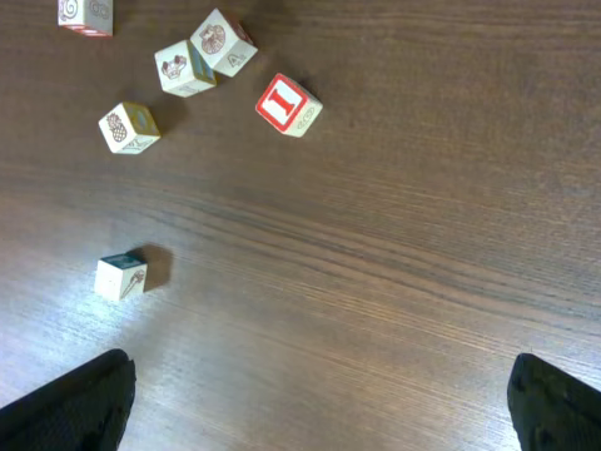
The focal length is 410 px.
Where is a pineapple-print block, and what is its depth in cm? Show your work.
Pixel: (129, 130)
Edges: (107, 140), (151, 116)
Size in pixels = sqrt((151 - 107)^2 + (140 - 116)^2) = 50 px
True size ≈ 4.1 cm
Distance = focal length * true size / size in pixels = 410 * 4.1 / 50 = 33.6 cm
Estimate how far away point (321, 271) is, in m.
0.315
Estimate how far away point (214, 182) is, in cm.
33.9
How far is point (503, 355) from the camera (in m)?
0.274
